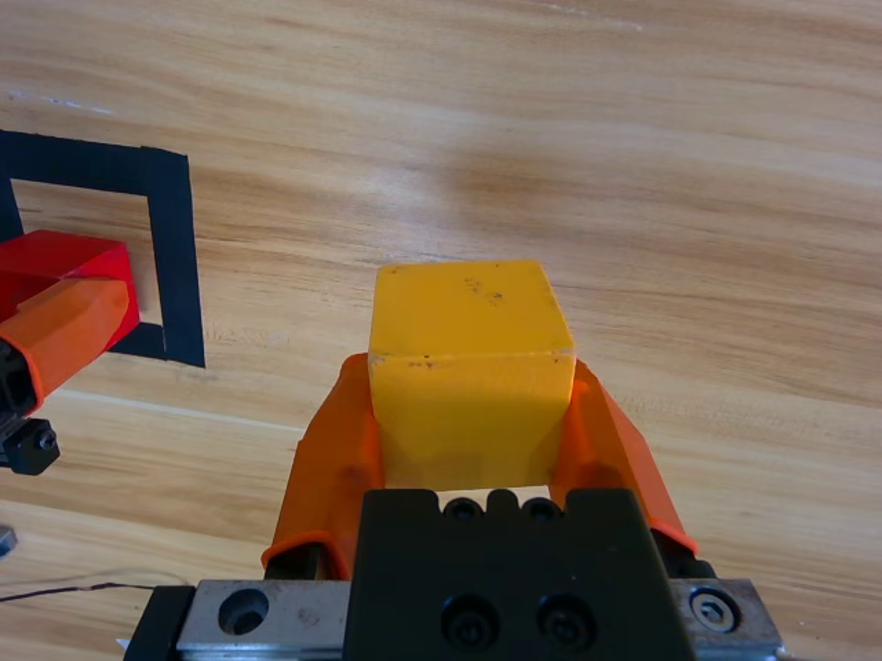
Question: For the yellow cube at (473, 357), is its width over 8 centimetres? Write 1 for yes and 0 for no.
Answer: 0

Question: Need depth of the yellow cube at (473, 357) from the camera. (Unit: centimetres) A rough figure will do. Number only.
Answer: 11

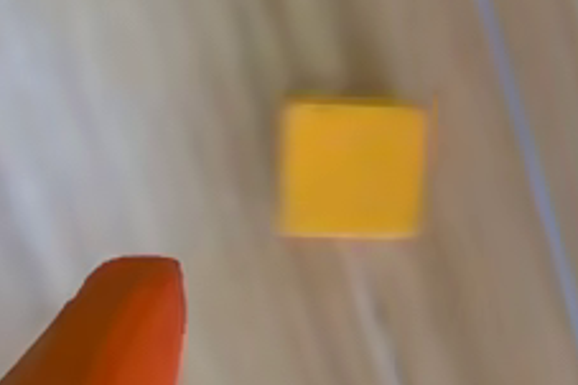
Question: Need depth of the yellow cube at (350, 149) from the camera. (Unit: centimetres) A rough figure will do. Number only.
Answer: 28

